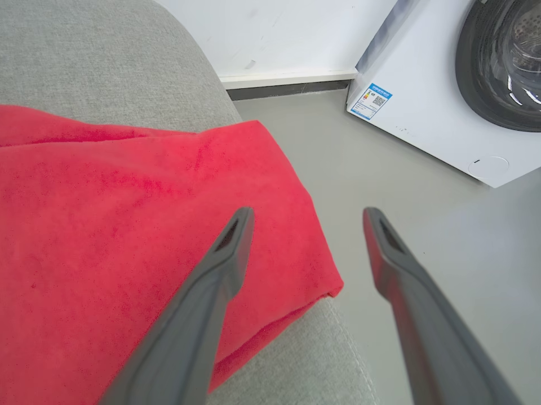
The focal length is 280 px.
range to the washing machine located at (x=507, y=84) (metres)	0.52
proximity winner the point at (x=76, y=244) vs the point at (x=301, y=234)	point at (x=76, y=244)
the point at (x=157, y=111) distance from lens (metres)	0.20
